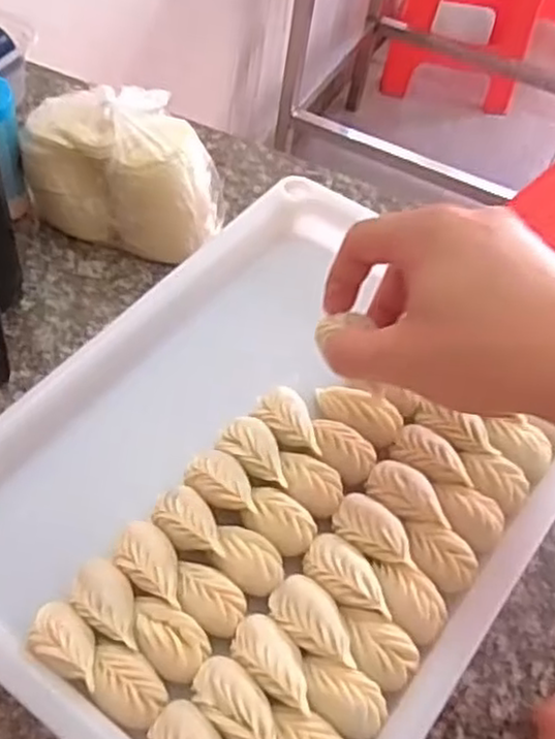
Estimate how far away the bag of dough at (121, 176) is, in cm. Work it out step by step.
Endpoints: (24, 175), (216, 175)
Actual size: about 13.6 cm
Apparent size = 216 - 24 = 192 px
Focal length: about 710 px
Depth = focal length * actual size / apparent size = 710 * 13.6 / 192 = 50.3 cm
